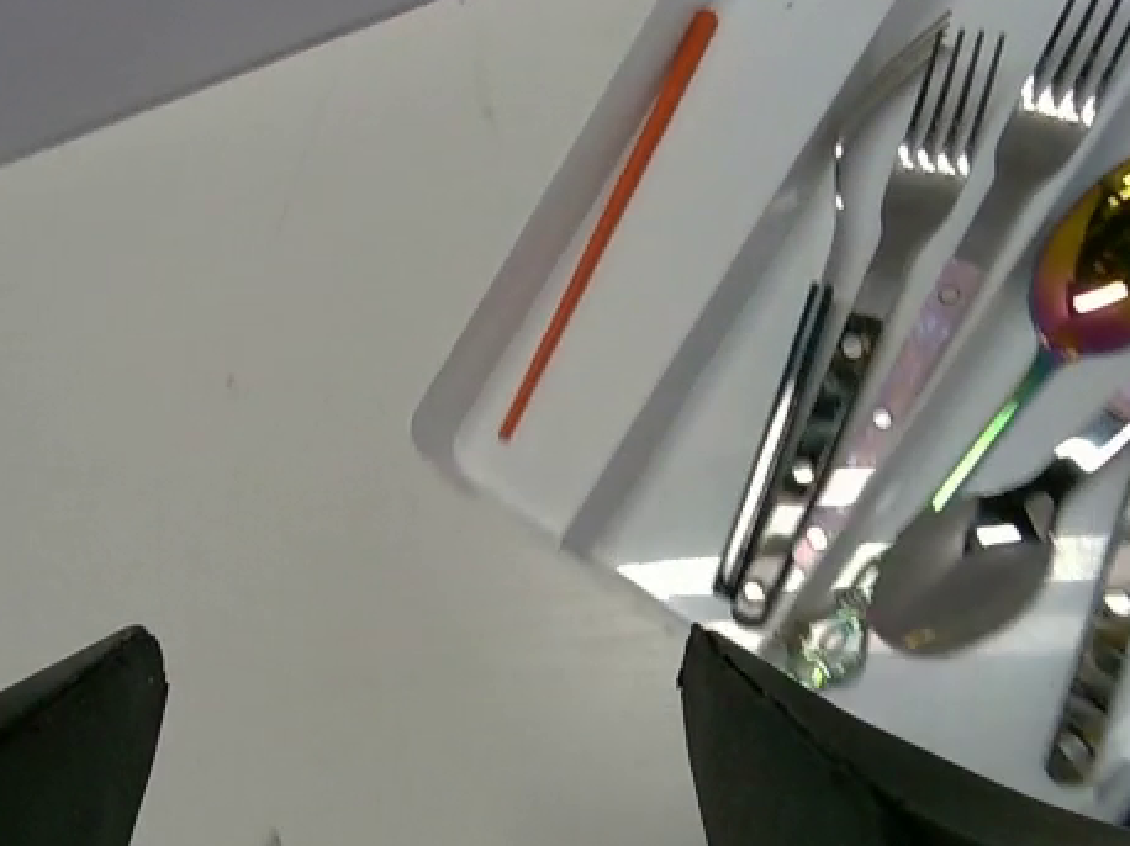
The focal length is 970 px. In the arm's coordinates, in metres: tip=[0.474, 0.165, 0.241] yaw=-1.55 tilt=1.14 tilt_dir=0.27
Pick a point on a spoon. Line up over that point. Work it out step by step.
Spoon: pixel (1121, 260)
Going straight down, the gripper lands at: (735, 698)
Error right in the image ≈ 0.127 m
Error up in the image ≈ 0.128 m
Image right, in the arm's axes = (cos(yaw), sin(yaw)) = (cos(-1.55), sin(-1.55)) = (0.021, -1.000)
Image up, in the arm's axes = (-sin(yaw), cos(yaw)) = (1.000, 0.021)
Move = error right * image right + error up * image up = 0.127 * (0.021, -1.000) + 0.128 * (1.000, 0.021) = (0.131, -0.124) m
New position = tip + move = (0.474, 0.165) + (0.131, -0.124) = (0.605, 0.041) m
Distance to move = sqrt(0.131^2 + (-0.124)^2) = 0.180 m
Already lined up (within 0.02 m)? 0.180 >= 0.02, so no
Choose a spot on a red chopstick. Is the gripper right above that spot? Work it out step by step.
Red chopstick: pixel (704, 23)
Going straight down, the gripper lands at: (735, 698)
Error right in the image ≈ 0.002 m
Error up in the image ≈ 0.264 m
Image right, in the arm's axes = (cos(yaw), sin(yaw)) = (cos(-1.55), sin(-1.55)) = (0.021, -1.000)
Image up, in the arm's axes = (-sin(yaw), cos(yaw)) = (1.000, 0.021)
Move = error right * image right + error up * image up = 0.002 * (0.021, -1.000) + 0.264 * (1.000, 0.021) = (0.264, 0.004) m
New position = tip + move = (0.474, 0.165) + (0.264, 0.004) = (0.738, 0.169) m
Distance to move = sqrt(0.264^2 + 0.004^2) = 0.264 m
Lined up (within 0.02 m)? 0.264 >= 0.02, so no
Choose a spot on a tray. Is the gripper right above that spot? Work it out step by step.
Tray: pixel (627, 457)
Going straight down, the gripper lands at: (735, 698)
Error right in the image ≈ -0.033 m
Error up in the image ≈ 0.090 m
Image right, in the arm's axes = (cos(yaw), sin(yaw)) = (cos(-1.55), sin(-1.55)) = (0.021, -1.000)
Image up, in the arm's axes = (-sin(yaw), cos(yaw)) = (1.000, 0.021)
Move = error right * image right + error up * image up = -0.033 * (0.021, -1.000) + 0.090 * (1.000, 0.021) = (0.089, 0.035) m
New position = tip + move = (0.474, 0.165) + (0.089, 0.035) = (0.563, 0.200) m
Distance to move = sqrt(0.089^2 + 0.035^2) = 0.096 m
Lined up (within 0.02 m)? 0.096 >= 0.02, so no
